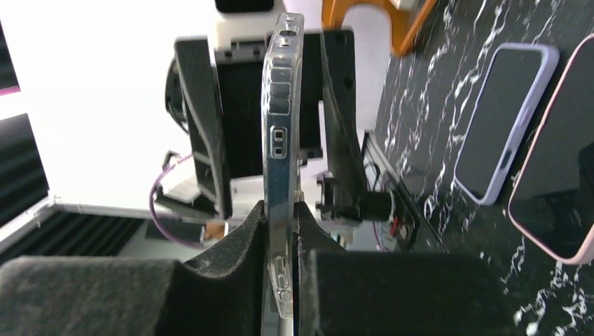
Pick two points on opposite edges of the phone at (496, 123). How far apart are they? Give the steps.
True size ≈ 15.2 cm
Endpoints: (465, 193), (532, 44)
Size in the image = sqrt((532 - 465)^2 + (193 - 44)^2) = 163 px
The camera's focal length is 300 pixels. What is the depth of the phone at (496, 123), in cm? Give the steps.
Depth = focal length * true size / size in the image = 300 * 15.2 / 163 = 28.0 cm
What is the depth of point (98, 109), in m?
0.802
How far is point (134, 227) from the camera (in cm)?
372.6
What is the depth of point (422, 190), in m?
0.468
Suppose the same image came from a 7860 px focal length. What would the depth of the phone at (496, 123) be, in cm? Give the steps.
Depth = focal length * true size / size in the image = 7860 * 15.2 / 163 = 733.0 cm
